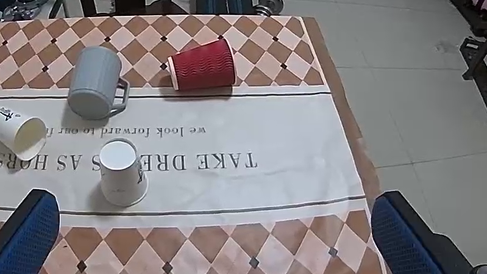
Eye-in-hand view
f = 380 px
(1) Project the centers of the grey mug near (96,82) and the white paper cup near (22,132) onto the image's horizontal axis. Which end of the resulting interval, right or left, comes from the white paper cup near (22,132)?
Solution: Left.
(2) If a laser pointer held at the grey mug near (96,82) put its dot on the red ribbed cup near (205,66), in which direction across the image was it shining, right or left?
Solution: Right.
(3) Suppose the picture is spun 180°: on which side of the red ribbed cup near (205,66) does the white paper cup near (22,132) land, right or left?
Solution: Right.
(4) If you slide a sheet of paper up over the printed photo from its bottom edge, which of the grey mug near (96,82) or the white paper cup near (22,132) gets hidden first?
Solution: The white paper cup.
